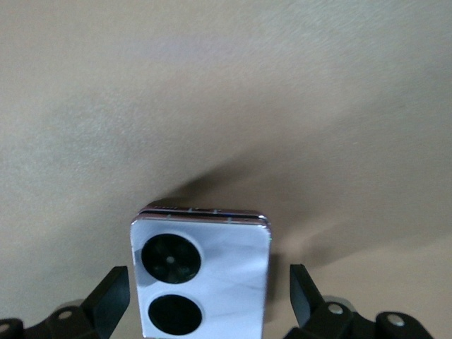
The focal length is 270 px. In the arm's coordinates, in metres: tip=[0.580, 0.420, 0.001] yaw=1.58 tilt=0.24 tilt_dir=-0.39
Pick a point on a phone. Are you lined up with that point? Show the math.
Phone: pixel (201, 259)
Going straight down, the gripper lands at: (209, 270)
Error right in the image ≈ -0.001 m
Error up in the image ≈ 0.019 m
Image right, in the arm's axes = (cos(yaw), sin(yaw)) = (cos(1.58), sin(1.58)) = (-0.009, 1.000)
Image up, in the arm's axes = (-sin(yaw), cos(yaw)) = (-1.000, -0.009)
Move = error right × image right + error up × image up = -0.001 × (-0.009, 1.000) + 0.019 × (-1.000, -0.009) = (-0.019, -0.001) m
Target = tip + move = (0.580, 0.420) + (-0.019, -0.001) = (0.561, 0.419) m
Length of the move = √((-0.019)² + (-0.001)²) = 0.019 m
Lined up (within 0.02 m)? 0.019 < 0.02, so yes
